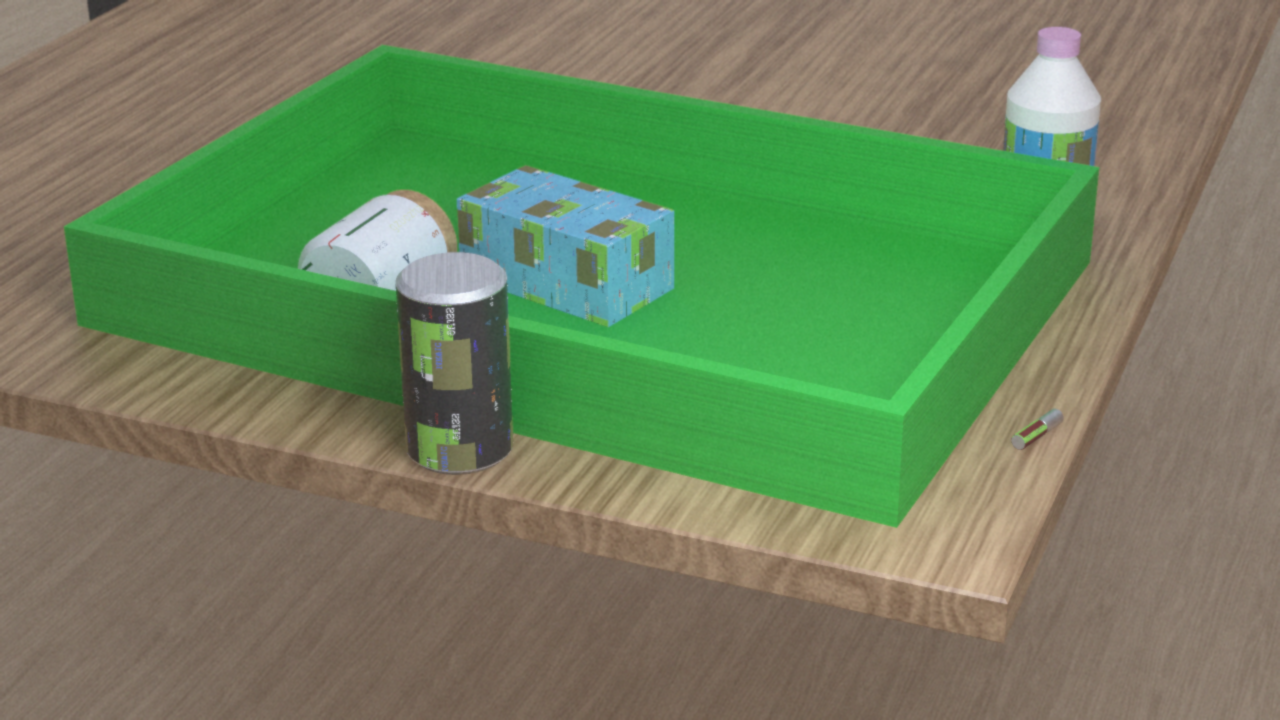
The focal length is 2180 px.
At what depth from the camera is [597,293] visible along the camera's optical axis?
1.49m

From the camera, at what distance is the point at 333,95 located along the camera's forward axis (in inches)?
67.44

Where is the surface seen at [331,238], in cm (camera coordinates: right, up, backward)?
(-20.5, 8.1, -145.0)

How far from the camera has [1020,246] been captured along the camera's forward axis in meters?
1.43

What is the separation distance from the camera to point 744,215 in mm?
1656

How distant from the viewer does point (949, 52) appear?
198.0cm

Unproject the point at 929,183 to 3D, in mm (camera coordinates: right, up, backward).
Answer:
(213, 130, -1602)

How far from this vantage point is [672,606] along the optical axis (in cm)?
231.4

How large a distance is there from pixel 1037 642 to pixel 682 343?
921 mm

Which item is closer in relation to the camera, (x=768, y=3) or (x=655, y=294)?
(x=655, y=294)

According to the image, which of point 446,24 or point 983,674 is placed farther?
point 983,674

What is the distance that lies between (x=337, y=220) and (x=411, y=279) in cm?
38.3

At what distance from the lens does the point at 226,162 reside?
5.256ft

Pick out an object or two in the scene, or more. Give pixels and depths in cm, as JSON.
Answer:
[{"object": "can", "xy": [455, 362], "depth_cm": 128.5}]

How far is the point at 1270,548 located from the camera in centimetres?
240.7

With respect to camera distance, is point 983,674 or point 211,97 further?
point 983,674

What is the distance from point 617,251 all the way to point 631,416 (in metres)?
0.19

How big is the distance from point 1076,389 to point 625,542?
13.06 inches
